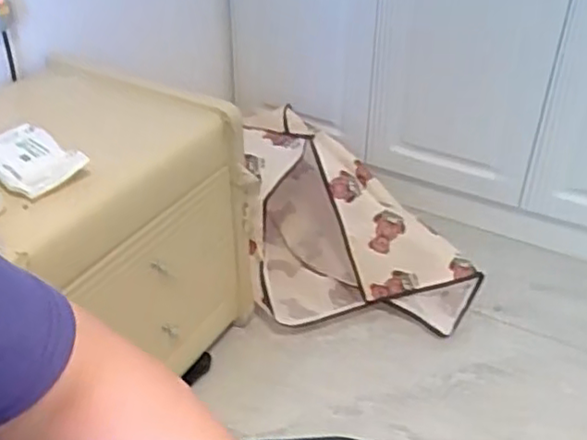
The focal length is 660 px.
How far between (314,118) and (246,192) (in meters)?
0.574

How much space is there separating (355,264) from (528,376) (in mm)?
399

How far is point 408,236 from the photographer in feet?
4.246

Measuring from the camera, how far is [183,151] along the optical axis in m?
1.149

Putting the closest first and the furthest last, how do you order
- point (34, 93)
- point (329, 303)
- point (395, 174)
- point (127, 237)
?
point (127, 237)
point (34, 93)
point (329, 303)
point (395, 174)

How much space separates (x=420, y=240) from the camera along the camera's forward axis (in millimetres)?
1298

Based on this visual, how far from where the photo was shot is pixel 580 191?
143.5 cm

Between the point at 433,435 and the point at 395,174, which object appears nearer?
the point at 433,435

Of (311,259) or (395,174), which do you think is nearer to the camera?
(311,259)

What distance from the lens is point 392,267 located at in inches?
52.52

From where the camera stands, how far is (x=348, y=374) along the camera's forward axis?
4.212 ft

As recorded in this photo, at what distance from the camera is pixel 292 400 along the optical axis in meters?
1.323

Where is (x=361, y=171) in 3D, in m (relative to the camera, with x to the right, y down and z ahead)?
(0.157, -0.111, 1.509)

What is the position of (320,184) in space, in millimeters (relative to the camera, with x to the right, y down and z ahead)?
(58, -77, 1430)

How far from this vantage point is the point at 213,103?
1081 mm

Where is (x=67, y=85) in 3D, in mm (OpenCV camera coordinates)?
(-412, -246, 1228)

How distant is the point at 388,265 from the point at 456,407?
0.304 m

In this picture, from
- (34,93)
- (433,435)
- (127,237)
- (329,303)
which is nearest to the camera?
(127,237)

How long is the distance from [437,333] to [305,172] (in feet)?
1.484

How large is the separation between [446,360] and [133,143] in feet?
2.361

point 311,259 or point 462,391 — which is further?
point 311,259

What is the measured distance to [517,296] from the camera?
139.5cm

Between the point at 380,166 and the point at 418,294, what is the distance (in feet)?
1.449
